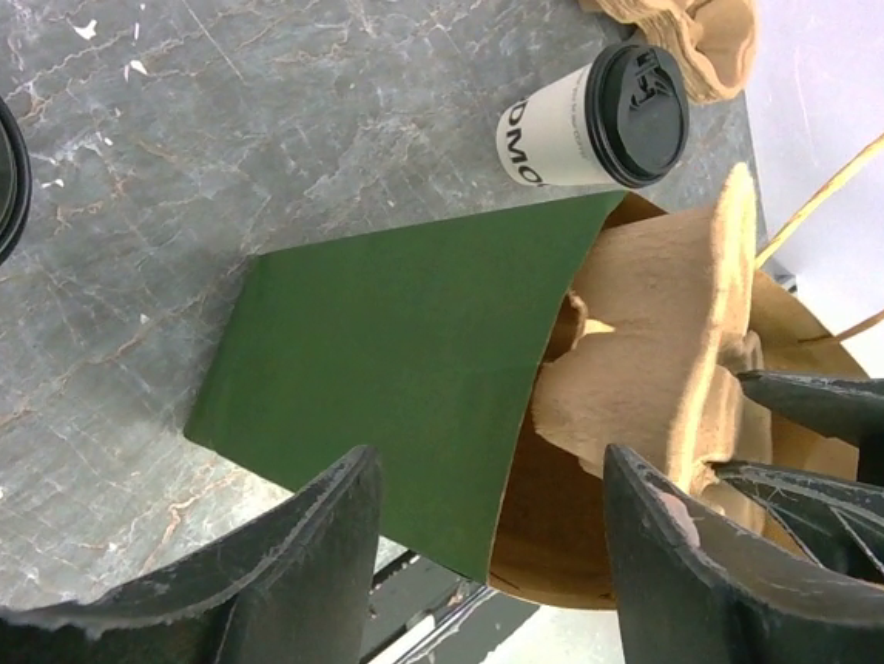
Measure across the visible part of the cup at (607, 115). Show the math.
Actual size ≈ 13.0 cm
Edges: (502, 115), (688, 115)
Size in pixels = 688 - 502 = 186 px
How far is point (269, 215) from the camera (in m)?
0.389
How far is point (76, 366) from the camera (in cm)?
33.1
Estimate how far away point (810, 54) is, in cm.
68.4
